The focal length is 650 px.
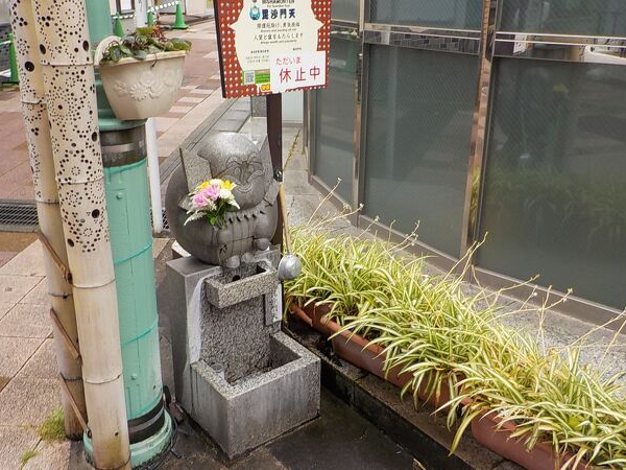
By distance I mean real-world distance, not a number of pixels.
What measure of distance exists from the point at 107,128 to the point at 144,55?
399 millimetres

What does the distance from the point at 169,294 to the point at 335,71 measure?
415 cm

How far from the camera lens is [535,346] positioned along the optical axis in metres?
3.68

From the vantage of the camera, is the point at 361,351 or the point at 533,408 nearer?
the point at 533,408

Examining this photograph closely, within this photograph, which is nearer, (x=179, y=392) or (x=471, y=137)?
(x=179, y=392)

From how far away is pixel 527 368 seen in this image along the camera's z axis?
11.5ft

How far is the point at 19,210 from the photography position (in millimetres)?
7422

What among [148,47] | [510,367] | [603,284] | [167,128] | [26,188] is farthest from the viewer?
[167,128]

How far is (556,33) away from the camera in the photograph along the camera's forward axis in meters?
4.71

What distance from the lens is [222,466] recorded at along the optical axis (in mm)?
3674

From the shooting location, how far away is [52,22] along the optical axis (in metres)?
2.60

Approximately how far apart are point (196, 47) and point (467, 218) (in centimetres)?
1923

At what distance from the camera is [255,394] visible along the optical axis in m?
3.63

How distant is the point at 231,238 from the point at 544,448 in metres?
1.96

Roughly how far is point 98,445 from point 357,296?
1.87 meters

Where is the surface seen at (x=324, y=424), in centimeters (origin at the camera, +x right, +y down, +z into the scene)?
(7, 118, 404)

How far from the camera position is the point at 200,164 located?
12.1 ft

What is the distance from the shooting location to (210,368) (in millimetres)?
3818

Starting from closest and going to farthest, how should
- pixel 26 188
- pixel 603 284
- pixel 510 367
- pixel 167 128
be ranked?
pixel 510 367, pixel 603 284, pixel 26 188, pixel 167 128

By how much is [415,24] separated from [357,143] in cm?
143

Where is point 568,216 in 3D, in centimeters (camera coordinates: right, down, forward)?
(197, -14, 504)

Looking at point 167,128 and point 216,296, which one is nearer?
point 216,296

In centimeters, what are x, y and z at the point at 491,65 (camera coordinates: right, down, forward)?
(139, -132, 508)
